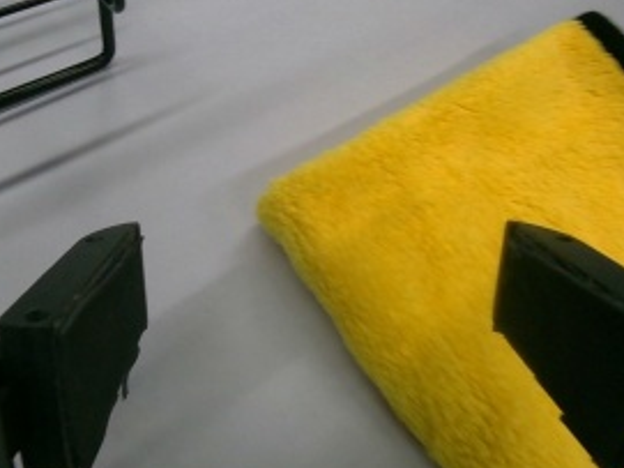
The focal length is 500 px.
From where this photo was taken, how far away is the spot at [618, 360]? 2.9 inches
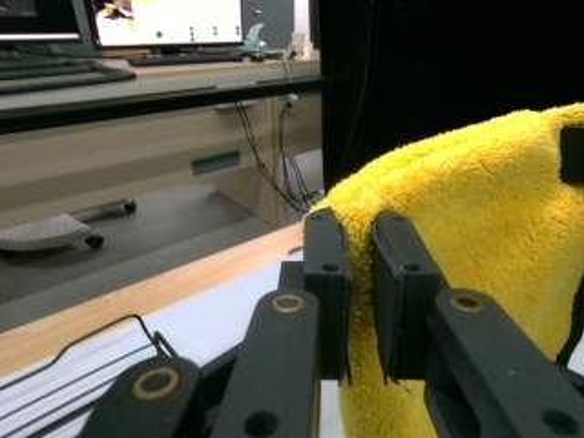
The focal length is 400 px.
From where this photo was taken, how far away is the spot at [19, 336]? 17.5 inches
